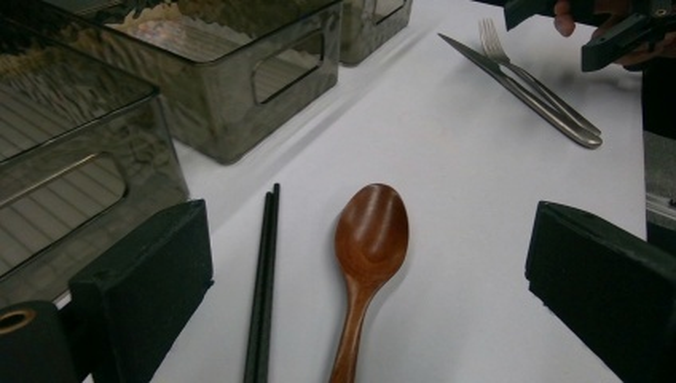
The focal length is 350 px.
Prompt: Estimate depth: the wooden spoon @ (367,248). Answer in a sentence.
Response: The wooden spoon @ (367,248) sits about 188mm away.

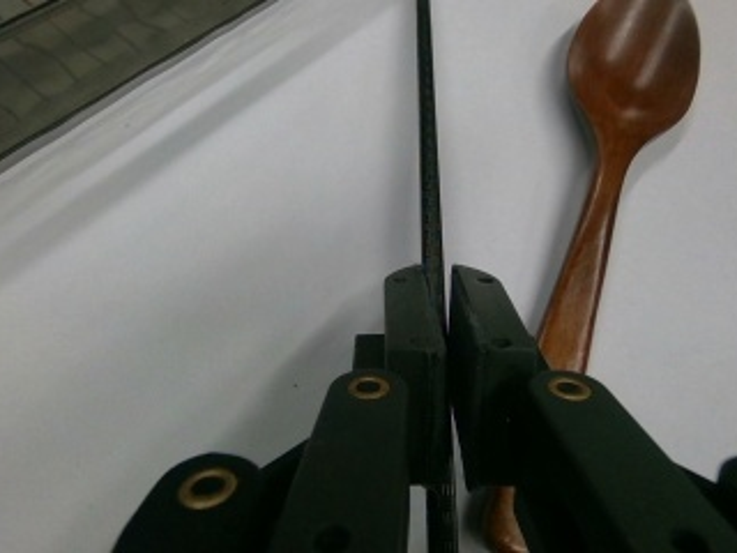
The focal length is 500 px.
Prompt: Estimate depth: the chopstick @ (429,173). Answer in a sentence.
Response: The chopstick @ (429,173) sits about 140mm away.

